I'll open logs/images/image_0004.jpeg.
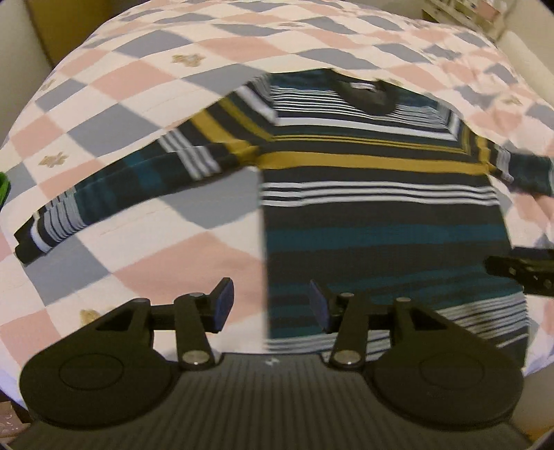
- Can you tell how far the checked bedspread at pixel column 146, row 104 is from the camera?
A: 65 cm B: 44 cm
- B
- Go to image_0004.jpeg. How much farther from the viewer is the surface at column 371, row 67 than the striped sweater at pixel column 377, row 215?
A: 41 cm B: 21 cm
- B
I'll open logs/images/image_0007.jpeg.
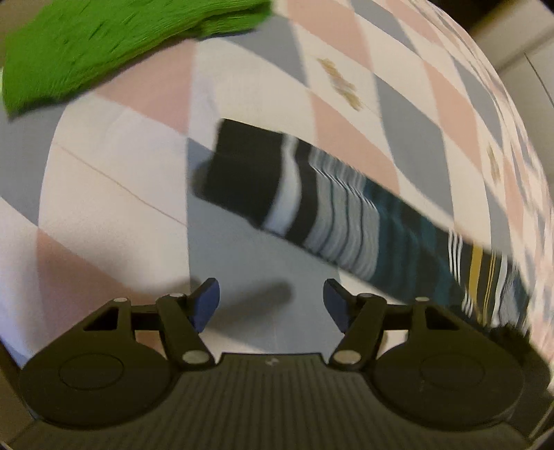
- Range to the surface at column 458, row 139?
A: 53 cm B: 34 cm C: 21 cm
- B
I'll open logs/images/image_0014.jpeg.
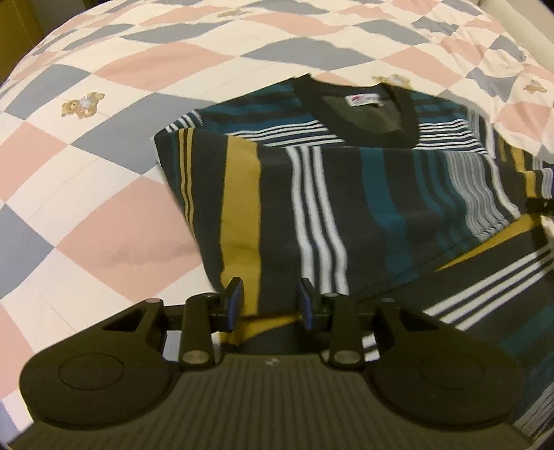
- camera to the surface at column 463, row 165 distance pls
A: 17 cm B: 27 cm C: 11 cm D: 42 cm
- B
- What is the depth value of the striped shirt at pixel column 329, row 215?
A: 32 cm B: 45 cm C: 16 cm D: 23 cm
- D
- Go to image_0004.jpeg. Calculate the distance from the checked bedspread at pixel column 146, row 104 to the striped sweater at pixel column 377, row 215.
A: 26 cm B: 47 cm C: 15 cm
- B
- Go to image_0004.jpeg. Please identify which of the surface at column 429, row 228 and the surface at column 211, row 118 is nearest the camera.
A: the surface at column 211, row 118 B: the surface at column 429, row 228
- B
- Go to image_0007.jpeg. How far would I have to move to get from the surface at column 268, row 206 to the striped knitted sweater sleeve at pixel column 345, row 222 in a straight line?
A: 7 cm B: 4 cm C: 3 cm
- A
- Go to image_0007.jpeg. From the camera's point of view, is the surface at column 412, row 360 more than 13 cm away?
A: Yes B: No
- B
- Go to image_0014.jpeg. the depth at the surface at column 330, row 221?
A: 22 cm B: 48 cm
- A
